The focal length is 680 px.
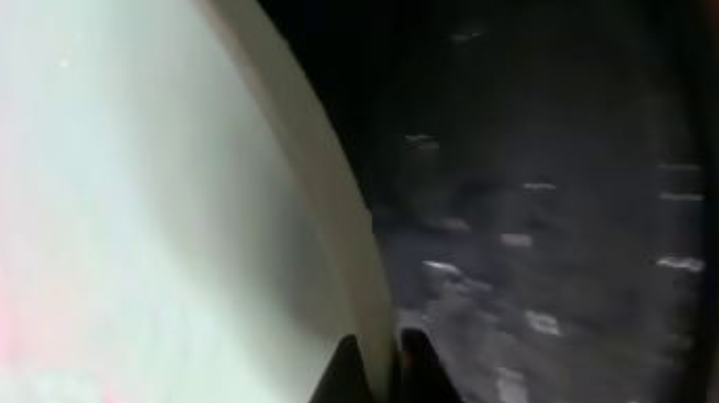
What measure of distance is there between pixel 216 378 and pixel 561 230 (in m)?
0.13

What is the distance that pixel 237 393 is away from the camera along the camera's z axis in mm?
114

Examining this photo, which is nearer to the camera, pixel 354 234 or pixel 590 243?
pixel 354 234

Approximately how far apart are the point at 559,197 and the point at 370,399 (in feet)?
0.46

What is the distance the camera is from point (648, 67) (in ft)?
0.63

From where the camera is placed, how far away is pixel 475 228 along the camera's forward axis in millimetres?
208

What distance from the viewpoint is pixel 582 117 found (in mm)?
199

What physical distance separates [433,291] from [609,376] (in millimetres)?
61

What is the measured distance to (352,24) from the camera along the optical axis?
0.20m

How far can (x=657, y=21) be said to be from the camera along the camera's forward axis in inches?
7.49

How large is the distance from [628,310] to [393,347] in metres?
0.14

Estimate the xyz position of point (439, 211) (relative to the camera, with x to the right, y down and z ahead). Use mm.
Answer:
(24, 3, 208)

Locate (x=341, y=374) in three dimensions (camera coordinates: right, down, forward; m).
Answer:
(-0.002, 0.020, 0.080)

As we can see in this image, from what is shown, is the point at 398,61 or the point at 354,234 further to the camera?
the point at 398,61

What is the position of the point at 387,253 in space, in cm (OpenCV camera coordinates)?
(0.9, 1.6, 21.2)

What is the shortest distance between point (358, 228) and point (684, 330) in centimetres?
15.6

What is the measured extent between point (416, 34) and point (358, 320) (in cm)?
12.5

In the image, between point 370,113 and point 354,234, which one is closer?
point 354,234

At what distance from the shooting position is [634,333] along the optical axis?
211mm

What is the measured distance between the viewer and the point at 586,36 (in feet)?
0.63

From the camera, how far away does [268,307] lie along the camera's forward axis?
4.09 inches
